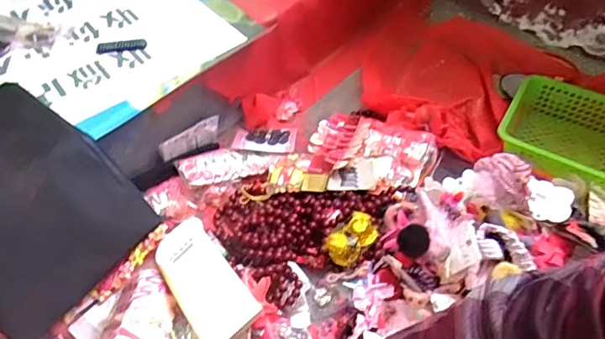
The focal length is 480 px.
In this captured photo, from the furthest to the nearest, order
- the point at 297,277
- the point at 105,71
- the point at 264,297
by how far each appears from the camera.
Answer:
the point at 105,71
the point at 297,277
the point at 264,297

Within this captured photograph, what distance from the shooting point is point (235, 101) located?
100.3cm

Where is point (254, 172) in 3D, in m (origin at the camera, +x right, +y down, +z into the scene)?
(-0.095, 0.006, 0.939)

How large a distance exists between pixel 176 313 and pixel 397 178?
0.45 meters

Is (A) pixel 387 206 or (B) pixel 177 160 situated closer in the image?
(A) pixel 387 206

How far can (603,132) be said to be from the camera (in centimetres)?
96.9

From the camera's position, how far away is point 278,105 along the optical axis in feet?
3.50

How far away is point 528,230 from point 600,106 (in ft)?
1.30

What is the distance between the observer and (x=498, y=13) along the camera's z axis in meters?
1.24

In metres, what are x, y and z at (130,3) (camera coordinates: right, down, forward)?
(-0.370, -0.357, 1.028)

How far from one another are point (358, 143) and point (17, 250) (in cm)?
60.6

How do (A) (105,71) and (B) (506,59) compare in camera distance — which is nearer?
(A) (105,71)

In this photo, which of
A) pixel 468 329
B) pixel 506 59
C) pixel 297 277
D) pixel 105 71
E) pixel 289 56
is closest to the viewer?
pixel 468 329

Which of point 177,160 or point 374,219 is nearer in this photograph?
point 374,219

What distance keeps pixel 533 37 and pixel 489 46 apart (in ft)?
0.34

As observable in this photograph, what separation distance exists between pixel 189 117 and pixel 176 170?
0.11m

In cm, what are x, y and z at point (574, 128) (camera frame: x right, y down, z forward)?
(56.2, -8.4, 98.7)

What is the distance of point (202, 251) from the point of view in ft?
2.39

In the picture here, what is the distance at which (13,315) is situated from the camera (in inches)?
28.21

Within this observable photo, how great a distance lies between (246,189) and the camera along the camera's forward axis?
3.009ft

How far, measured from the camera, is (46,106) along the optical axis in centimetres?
81.9

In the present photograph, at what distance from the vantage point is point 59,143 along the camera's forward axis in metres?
0.77

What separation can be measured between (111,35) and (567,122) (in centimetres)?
95.6
